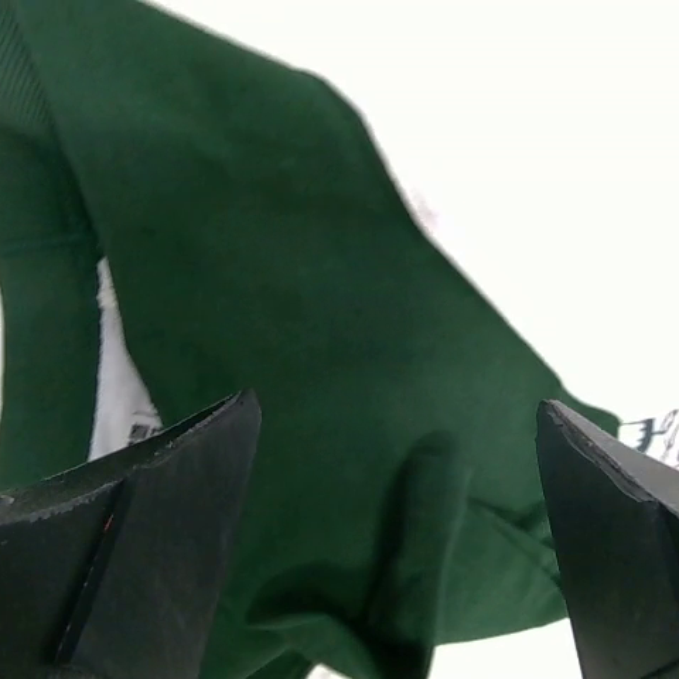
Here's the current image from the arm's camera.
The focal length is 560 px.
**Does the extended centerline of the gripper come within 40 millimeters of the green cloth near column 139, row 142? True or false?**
False.

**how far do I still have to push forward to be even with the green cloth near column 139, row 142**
4.6 centimeters ahead.

